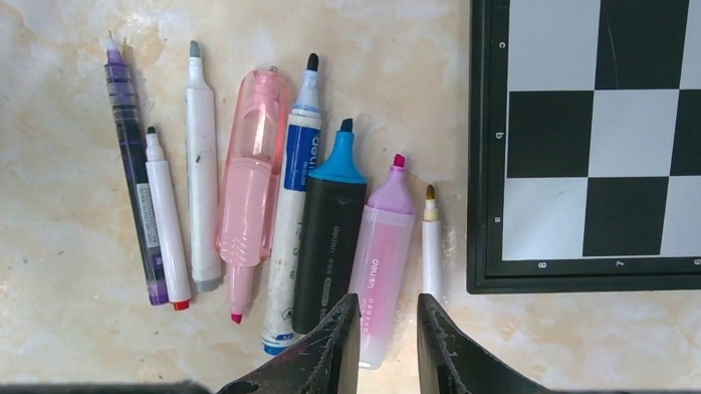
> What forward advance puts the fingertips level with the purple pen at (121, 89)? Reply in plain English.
93 mm more.
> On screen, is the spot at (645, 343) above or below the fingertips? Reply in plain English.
In the image, the spot at (645, 343) is below the fingertips.
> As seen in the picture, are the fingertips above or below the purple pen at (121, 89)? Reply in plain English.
The fingertips appear below the purple pen at (121, 89) in the picture.
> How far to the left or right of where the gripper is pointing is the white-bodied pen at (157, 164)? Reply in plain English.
From here, 106 mm to the left.
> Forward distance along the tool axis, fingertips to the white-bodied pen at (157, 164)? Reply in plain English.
I'd say 73 mm.
